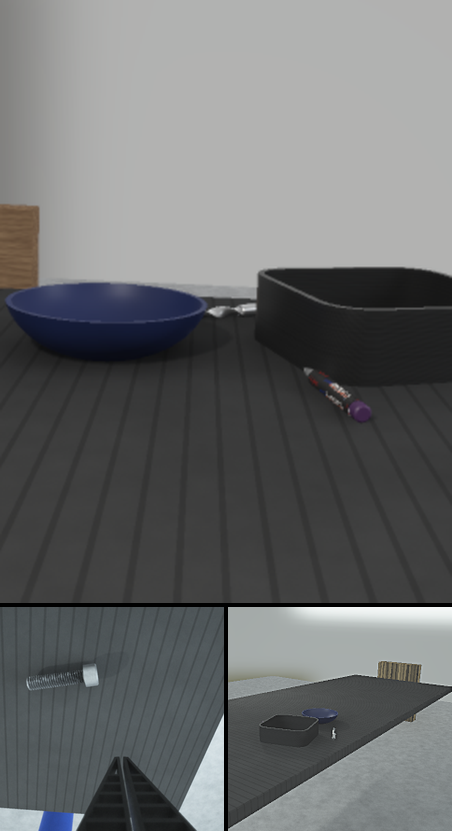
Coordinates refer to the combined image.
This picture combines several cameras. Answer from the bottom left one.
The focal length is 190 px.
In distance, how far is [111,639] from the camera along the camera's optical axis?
0.693 feet

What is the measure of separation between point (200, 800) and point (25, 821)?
1338mm

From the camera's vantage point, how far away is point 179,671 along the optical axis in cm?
23.5

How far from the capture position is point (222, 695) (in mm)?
254

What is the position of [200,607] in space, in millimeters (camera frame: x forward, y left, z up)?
(208, -96, 122)

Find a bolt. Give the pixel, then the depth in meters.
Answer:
[65, 678], 0.206 meters

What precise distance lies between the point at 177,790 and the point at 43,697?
0.26m

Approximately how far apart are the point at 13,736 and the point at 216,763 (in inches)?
55.17

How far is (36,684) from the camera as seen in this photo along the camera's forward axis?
205mm

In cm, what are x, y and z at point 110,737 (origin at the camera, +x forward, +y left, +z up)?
(26.2, 0.2, -2.6)

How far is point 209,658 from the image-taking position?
23.2 cm

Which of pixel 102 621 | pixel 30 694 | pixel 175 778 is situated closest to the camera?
pixel 102 621

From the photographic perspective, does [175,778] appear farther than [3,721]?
Yes

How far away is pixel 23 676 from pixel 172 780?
0.876 ft

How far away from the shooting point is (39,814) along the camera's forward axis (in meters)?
1.36

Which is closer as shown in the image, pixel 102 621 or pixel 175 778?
pixel 102 621

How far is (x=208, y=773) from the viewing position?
4.450 feet

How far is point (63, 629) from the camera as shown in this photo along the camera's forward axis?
202 mm
